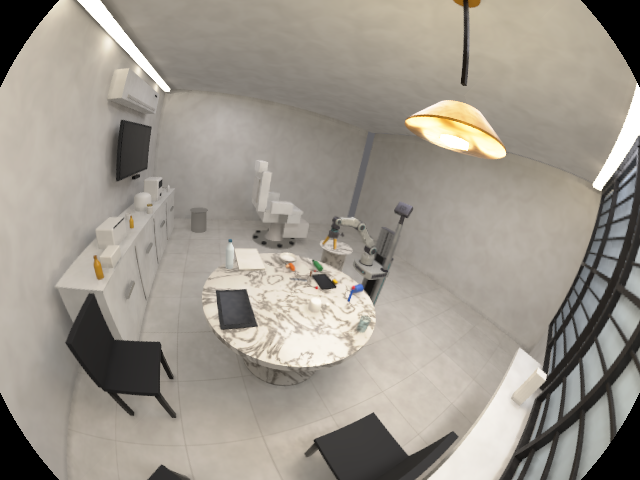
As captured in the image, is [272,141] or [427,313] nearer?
[427,313]

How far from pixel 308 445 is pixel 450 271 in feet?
13.623

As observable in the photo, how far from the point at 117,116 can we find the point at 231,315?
2921 mm

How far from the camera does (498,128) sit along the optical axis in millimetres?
1997

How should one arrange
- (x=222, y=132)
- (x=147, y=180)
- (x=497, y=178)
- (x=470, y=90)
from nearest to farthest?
1. (x=470, y=90)
2. (x=147, y=180)
3. (x=497, y=178)
4. (x=222, y=132)

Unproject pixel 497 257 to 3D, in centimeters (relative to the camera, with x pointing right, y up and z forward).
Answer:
(331.3, -32.7, 301.7)

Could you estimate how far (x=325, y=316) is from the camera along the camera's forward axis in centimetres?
147.8

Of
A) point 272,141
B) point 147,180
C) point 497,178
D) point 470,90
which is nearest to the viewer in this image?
point 470,90

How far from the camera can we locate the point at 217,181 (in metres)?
4.581

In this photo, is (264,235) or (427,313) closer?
(427,313)

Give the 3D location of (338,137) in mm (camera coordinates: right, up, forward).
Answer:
(516, 2858, 5479)

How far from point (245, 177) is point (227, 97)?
80.54 inches

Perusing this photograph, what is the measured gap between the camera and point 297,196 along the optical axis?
571.2 cm

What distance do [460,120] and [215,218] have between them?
537.9 centimetres

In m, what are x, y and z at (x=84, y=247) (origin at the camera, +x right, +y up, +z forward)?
(-2.486, -0.079, 1.258)

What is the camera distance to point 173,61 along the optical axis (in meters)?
1.791

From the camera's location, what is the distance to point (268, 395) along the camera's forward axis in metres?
1.449

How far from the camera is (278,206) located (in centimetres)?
376.7

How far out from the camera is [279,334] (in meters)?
1.220

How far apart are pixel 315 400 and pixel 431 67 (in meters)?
3.308

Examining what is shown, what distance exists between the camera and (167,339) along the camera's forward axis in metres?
1.612

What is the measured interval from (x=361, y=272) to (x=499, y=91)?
7.945 feet
